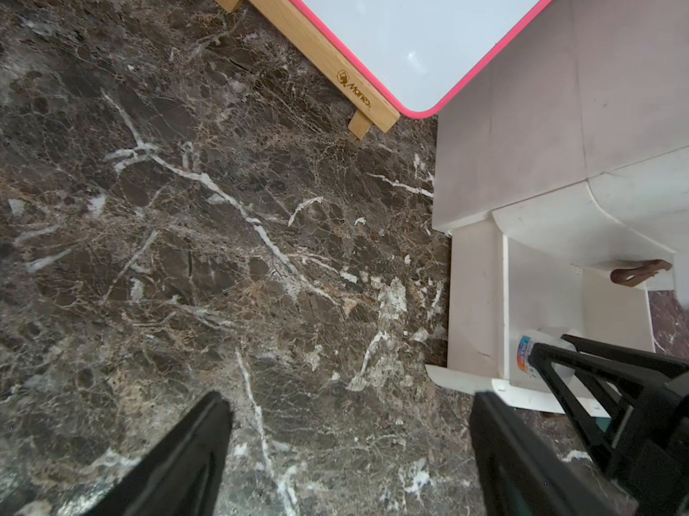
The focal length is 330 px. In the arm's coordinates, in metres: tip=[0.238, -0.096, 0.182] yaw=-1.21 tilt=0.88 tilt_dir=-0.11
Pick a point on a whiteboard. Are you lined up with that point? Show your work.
Whiteboard: at (418, 1)
Going straight down, the gripper lands at: (238, 360)
Offset right in the picture: about 0.085 m
Offset up in the picture: about 0.239 m
Picture right, in the arm's axes = (cos(yaw), sin(yaw)) = (cos(-1.21), sin(-1.21)) = (0.353, -0.936)
Picture up, in the arm's axes = (-sin(yaw), cos(yaw)) = (0.936, 0.353)
Move = offset right * picture right + offset up * picture up = 0.085 * (0.353, -0.936) + 0.239 * (0.936, 0.353) = (0.254, 0.005) m
New position = tip + move = (0.238, -0.096) + (0.254, 0.005) = (0.492, -0.091) m
Distance to move = sqrt(0.254^2 + 0.005^2) = 0.254 m
Lined up (within 0.02 m)? 0.254 >= 0.02, so no
